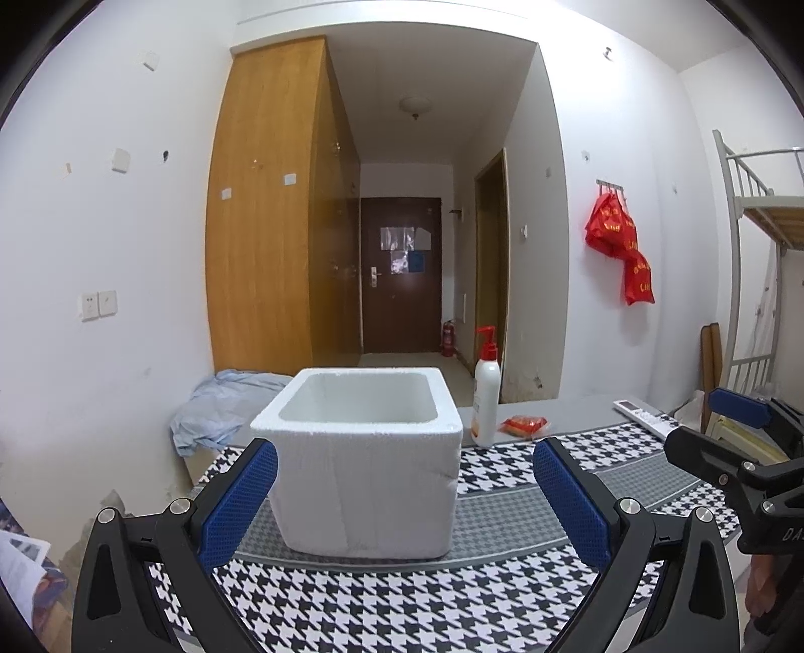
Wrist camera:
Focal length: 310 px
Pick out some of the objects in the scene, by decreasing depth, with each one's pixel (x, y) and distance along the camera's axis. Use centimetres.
- brown door: [402, 309]; 392.4 cm
- red fire extinguisher: [448, 350]; 384.0 cm
- brown door: [492, 234]; 267.2 cm
- white ceiling lamp: [416, 106]; 200.5 cm
- wooden wardrobe: [282, 276]; 136.7 cm
- red plastic bag: [637, 275]; 124.7 cm
- light blue cloth: [229, 400]; 121.2 cm
- red plastic bag: [610, 230]; 115.9 cm
- red snack packet: [527, 427]; 50.3 cm
- white remote control: [661, 426]; 44.1 cm
- white styrofoam box: [369, 458]; 23.3 cm

